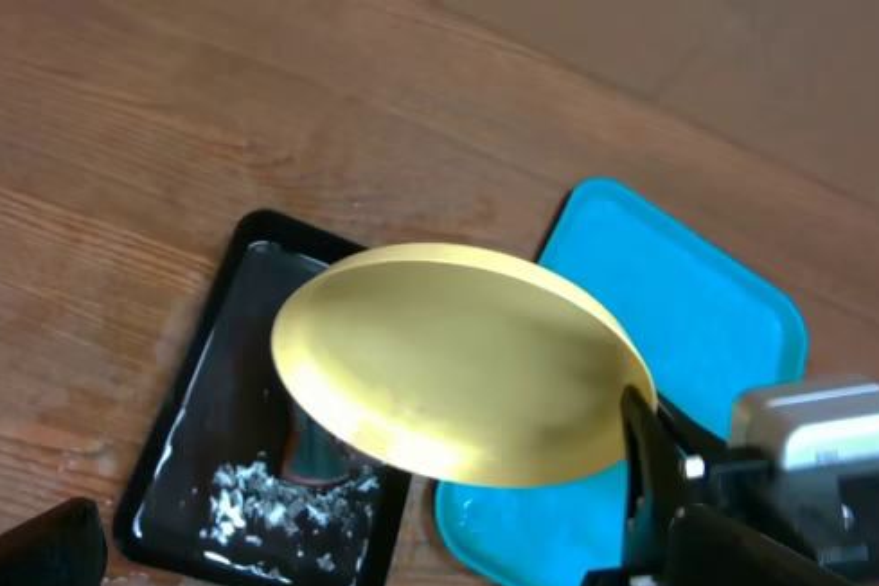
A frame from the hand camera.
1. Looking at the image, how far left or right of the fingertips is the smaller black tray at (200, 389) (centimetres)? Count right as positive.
-14.2
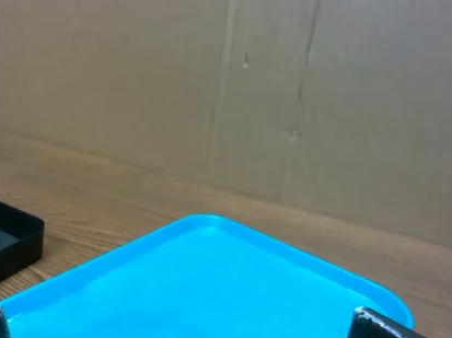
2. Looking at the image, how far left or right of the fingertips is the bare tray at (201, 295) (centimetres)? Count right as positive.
2.6
